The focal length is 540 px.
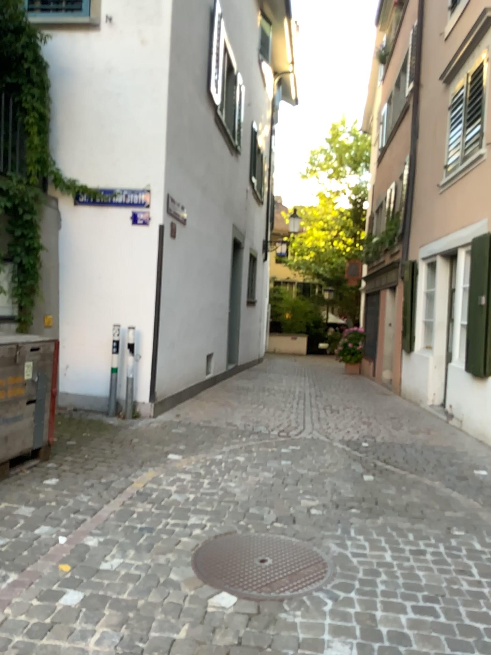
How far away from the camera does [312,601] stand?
2.36 meters

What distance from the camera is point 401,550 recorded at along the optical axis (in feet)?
9.53

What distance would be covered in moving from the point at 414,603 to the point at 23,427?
2.82 m

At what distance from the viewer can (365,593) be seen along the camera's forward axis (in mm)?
2439

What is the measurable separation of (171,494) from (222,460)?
93 centimetres

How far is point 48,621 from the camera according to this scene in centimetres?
211

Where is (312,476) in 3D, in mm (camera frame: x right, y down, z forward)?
(523, 1205, 4180)

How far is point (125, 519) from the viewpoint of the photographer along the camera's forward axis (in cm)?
314

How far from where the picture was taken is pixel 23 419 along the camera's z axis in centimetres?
387

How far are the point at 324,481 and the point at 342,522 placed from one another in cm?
78

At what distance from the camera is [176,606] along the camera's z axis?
2262 millimetres

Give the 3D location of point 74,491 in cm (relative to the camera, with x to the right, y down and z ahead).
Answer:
(-112, 113, 355)

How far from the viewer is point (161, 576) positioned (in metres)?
2.51

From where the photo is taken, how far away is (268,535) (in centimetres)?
305

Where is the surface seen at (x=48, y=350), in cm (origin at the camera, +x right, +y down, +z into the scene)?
(-146, 23, 403)
